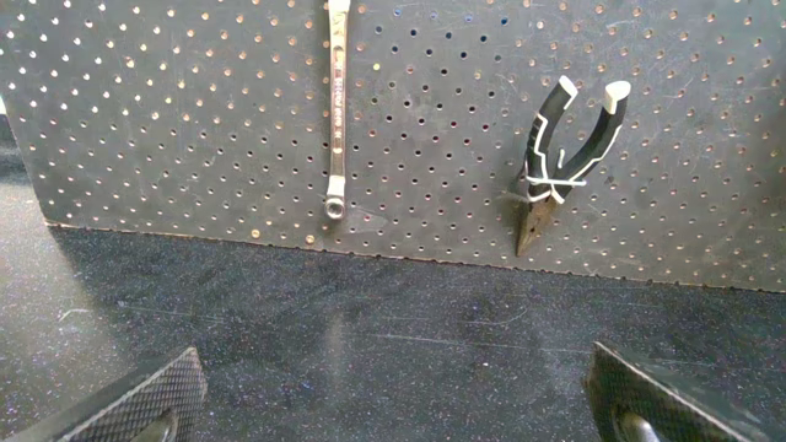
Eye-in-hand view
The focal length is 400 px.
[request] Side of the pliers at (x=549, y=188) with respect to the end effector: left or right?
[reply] Right.
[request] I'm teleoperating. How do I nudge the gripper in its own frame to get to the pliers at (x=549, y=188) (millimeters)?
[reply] Right 113 millimeters, down 40 millimeters and forward 224 millimeters.
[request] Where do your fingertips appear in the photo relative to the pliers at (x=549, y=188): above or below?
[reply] Below.
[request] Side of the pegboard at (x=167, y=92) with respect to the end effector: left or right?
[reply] Left.
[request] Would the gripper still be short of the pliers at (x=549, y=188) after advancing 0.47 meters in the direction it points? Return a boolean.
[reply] False
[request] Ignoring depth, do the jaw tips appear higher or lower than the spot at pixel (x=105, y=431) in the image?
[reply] Higher.
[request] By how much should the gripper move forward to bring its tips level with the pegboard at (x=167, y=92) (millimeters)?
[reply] 255 millimeters.
